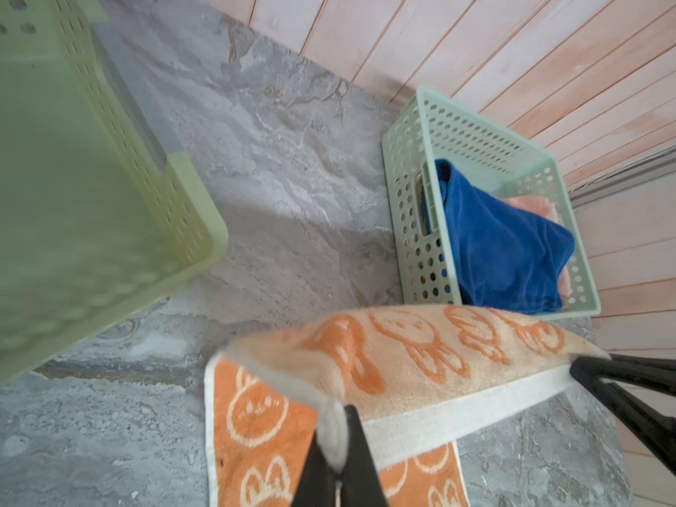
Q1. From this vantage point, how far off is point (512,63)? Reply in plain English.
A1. The camera sees point (512,63) at a depth of 39.0 cm.

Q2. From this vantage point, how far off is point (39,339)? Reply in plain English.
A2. The camera sees point (39,339) at a depth of 17.1 cm.

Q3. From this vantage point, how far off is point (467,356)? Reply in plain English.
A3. The camera sees point (467,356) at a depth of 17.0 cm.

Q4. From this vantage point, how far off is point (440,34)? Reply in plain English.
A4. The camera sees point (440,34) at a depth of 35.1 cm.

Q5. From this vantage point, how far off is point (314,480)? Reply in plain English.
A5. The camera sees point (314,480) at a depth of 6.4 cm.

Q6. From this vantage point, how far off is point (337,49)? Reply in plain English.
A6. The camera sees point (337,49) at a depth of 36.0 cm.

